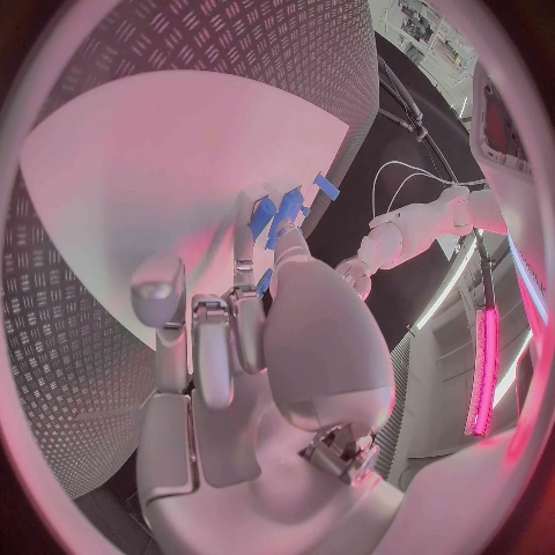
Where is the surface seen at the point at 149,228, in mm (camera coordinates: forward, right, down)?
(64, -62, -20)

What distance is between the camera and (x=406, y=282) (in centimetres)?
81.1

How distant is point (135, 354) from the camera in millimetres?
107

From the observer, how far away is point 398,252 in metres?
0.31

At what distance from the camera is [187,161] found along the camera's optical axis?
0.06 meters

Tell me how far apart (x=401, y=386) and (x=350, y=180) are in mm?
1743

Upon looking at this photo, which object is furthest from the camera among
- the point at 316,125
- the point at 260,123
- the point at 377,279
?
the point at 377,279

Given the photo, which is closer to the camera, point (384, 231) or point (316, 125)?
point (316, 125)

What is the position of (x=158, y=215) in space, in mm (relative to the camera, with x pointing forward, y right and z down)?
(65, -57, -25)

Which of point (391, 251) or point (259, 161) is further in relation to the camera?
point (391, 251)

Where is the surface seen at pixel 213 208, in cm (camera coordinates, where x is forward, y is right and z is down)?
(9.7, -3.9, -3.7)

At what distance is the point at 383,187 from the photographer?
0.59 m

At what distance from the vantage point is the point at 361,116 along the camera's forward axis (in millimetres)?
254

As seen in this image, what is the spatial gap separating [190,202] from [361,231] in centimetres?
85.5

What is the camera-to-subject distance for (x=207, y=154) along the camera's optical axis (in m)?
0.07

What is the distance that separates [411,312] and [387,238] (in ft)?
3.05

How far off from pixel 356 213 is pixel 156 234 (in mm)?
845

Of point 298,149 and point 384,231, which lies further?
point 384,231

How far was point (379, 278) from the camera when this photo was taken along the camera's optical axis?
2.922 feet

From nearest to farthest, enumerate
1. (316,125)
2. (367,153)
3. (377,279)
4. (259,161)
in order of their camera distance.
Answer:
(259,161)
(316,125)
(367,153)
(377,279)

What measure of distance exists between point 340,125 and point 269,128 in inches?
7.35

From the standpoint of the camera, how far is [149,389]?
0.17 meters

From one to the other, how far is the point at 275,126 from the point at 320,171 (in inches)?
7.15
